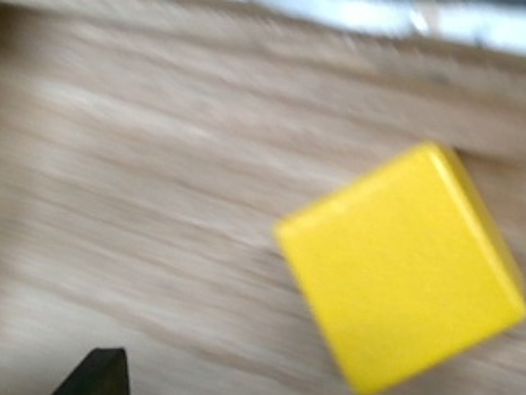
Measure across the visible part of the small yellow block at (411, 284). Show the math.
Physical size: about 4.9 cm
Opposite edges: (359, 179), (448, 357)
Size in pixels = sqrt((448 - 359)^2 + (357 - 179)^2) = 199 px
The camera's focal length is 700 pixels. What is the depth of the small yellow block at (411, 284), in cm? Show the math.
Depth = focal length * physical size / size in pixels = 700 * 4.9 / 199 = 17.2 cm
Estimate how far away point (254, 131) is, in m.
0.22
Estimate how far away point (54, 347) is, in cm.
23.3
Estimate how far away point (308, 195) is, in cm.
21.8
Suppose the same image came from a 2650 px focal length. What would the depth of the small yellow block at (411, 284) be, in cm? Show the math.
Depth = focal length * physical size / size in pixels = 2650 * 4.9 / 199 = 65.3 cm
